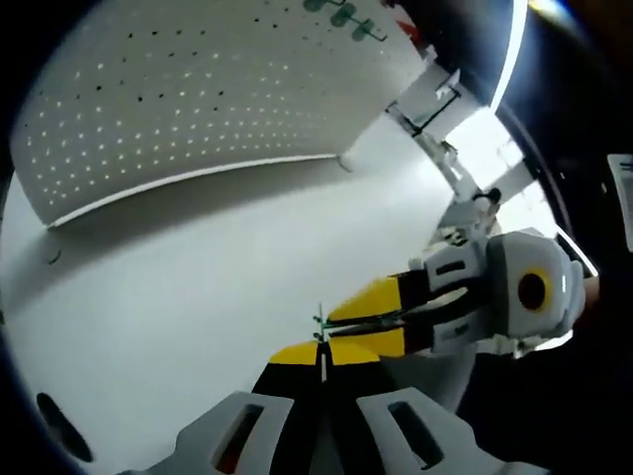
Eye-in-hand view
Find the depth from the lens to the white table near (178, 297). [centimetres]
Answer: 20.7 cm
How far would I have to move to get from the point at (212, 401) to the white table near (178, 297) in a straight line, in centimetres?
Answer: 13.2 cm
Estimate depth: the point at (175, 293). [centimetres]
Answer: 20.7 cm
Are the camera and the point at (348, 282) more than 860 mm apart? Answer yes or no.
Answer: no
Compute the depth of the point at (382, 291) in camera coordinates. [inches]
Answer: 4.9 in
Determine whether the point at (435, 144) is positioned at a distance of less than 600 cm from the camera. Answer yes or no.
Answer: yes
